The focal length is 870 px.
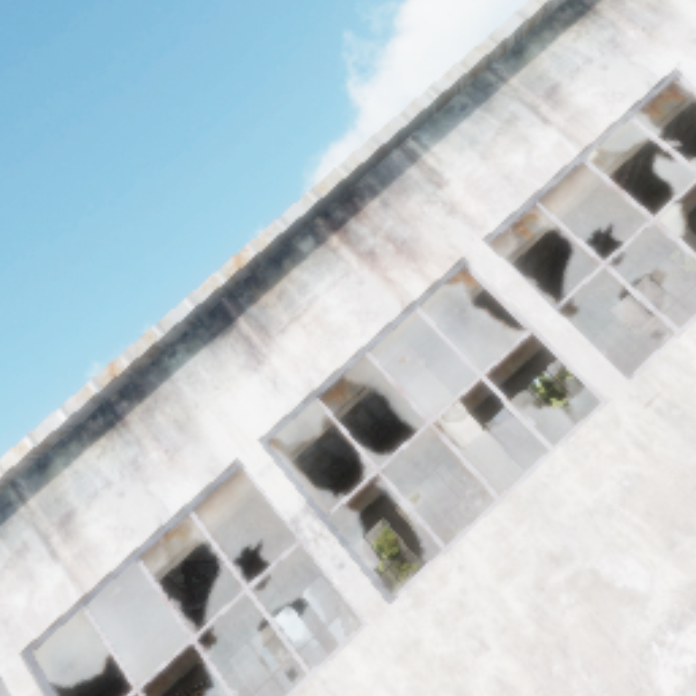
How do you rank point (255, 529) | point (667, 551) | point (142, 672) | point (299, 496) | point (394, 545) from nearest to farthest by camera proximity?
point (667, 551), point (299, 496), point (255, 529), point (142, 672), point (394, 545)

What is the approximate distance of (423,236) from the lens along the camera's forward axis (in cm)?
1206

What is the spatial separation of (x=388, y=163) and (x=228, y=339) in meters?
3.41

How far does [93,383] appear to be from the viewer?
1182 cm

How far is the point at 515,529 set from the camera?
36.4 ft

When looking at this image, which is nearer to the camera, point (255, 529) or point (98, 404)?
point (98, 404)

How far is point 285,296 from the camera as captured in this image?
39.9 ft

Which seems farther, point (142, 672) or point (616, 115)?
point (142, 672)

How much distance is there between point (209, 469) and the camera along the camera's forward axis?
11.8 meters

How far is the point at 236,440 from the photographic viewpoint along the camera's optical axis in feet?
38.8

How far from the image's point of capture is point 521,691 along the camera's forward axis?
1072 cm

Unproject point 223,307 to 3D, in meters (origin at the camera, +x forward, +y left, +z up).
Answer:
(12.26, 1.80, 0.64)

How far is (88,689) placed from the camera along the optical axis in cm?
2783

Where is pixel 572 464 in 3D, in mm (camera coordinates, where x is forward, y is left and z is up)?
(11161, -2748, -1362)

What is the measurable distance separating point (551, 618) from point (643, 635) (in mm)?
1028

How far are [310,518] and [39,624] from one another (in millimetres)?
3821

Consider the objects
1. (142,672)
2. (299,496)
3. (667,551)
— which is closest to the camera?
(667,551)

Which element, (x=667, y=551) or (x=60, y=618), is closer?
(x=667, y=551)

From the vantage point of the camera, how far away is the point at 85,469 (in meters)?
12.0

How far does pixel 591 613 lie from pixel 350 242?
5.55 meters

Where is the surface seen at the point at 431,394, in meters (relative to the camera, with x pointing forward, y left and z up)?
(14.52, -1.33, -0.66)

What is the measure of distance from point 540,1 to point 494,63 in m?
1.07

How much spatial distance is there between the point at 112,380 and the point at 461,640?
553 cm
